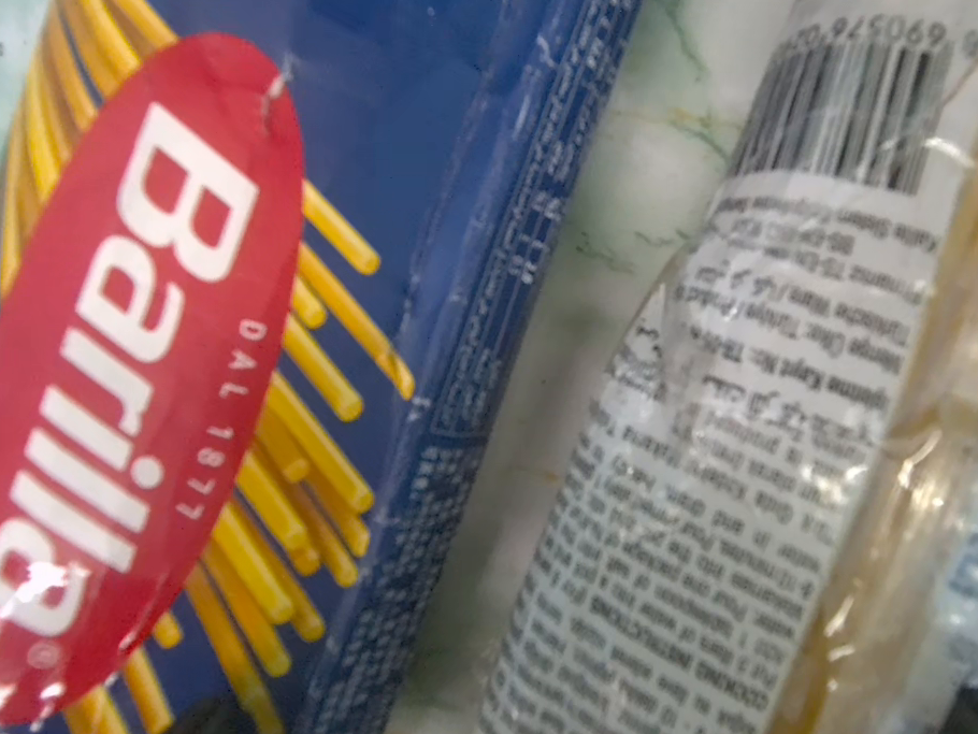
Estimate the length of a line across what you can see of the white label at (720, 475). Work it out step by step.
True size ~ 3.3 cm
Opposite edges: (589, 425), (843, 522)
Size in the image = sqrt((843 - 589)**2 + (522 - 425)**2) = 272 px
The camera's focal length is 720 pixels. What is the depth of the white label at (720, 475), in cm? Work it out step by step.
Depth = focal length * true size / size in the image = 720 * 3.3 / 272 = 8.7 cm
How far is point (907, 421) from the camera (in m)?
0.087
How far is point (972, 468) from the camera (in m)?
0.087
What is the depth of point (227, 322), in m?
0.089
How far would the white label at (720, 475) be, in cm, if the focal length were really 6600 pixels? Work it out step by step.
Depth = focal length * true size / size in the image = 6600 * 3.3 / 272 = 80.1 cm
